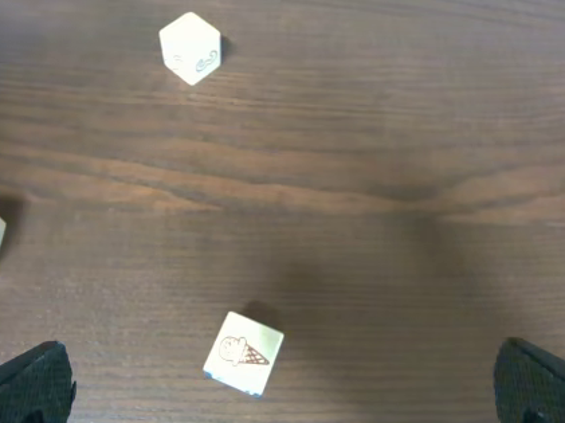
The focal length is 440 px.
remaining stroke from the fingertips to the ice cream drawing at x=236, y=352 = 9.0 cm
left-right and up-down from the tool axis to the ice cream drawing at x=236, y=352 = 1.9 cm to the left; 7.4 cm down
